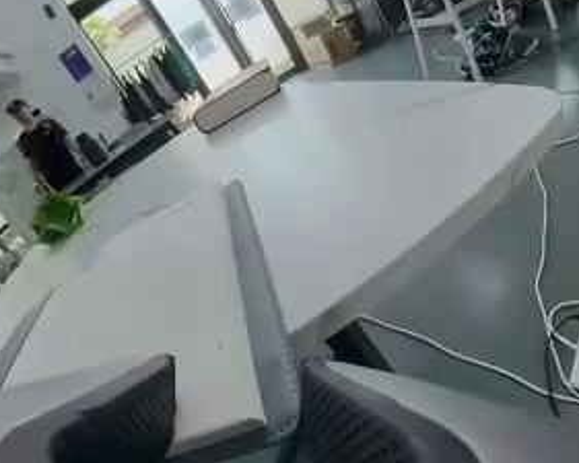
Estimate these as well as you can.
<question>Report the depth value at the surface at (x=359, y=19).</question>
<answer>384.8 cm or so.</answer>
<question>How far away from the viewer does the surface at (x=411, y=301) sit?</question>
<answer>Looks like 94.0 cm.</answer>
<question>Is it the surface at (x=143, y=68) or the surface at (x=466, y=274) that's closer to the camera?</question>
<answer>It looks like the surface at (x=466, y=274) is nearer.</answer>
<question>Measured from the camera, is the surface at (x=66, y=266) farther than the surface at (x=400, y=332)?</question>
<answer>No.</answer>
